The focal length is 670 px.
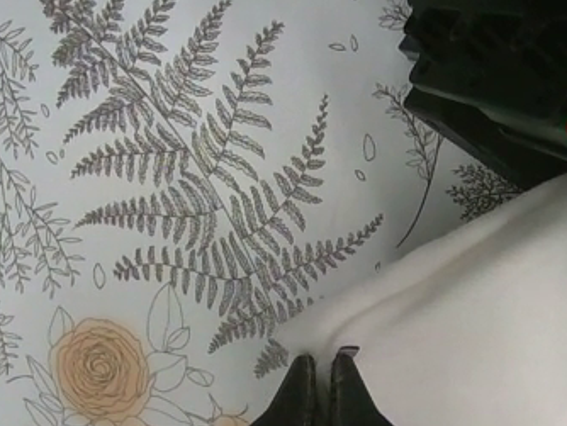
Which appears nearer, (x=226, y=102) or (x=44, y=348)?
(x=226, y=102)

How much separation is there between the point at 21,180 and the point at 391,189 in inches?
5.40

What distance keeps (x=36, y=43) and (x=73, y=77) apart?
0.062 feet

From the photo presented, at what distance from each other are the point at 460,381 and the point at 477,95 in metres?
0.091

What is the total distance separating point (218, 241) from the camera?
235 mm

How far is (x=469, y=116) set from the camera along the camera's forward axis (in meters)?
0.169

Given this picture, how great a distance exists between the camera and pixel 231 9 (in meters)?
0.232

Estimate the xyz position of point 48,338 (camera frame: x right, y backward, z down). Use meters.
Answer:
(-0.089, -0.255, 0.048)

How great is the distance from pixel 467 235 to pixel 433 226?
4.1cm

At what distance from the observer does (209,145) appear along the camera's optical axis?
235 mm

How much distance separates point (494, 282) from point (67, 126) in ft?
0.526

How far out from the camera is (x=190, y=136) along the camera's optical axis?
237 millimetres

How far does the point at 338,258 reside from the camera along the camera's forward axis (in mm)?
224

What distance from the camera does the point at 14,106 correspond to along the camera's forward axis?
10.04 inches

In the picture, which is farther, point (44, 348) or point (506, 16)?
point (44, 348)

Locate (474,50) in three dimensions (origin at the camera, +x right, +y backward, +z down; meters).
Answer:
(0.038, -0.133, -0.032)

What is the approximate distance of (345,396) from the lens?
112mm

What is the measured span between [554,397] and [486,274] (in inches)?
1.83

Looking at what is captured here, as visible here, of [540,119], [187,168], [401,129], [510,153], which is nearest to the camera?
[540,119]

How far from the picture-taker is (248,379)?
0.234 meters

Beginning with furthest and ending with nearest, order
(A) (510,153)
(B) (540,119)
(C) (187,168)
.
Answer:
(C) (187,168) > (A) (510,153) > (B) (540,119)

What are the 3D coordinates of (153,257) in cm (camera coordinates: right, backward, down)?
(-4.6, -24.2, 1.6)

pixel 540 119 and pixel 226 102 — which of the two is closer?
pixel 540 119
